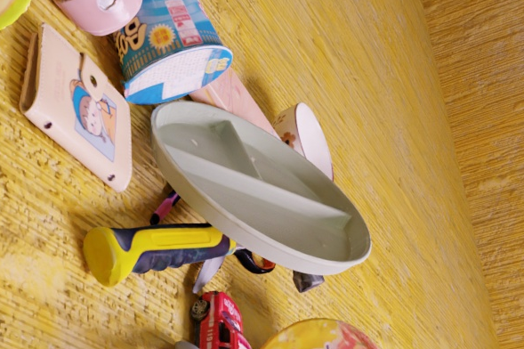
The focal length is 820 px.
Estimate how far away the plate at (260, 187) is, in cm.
73.2
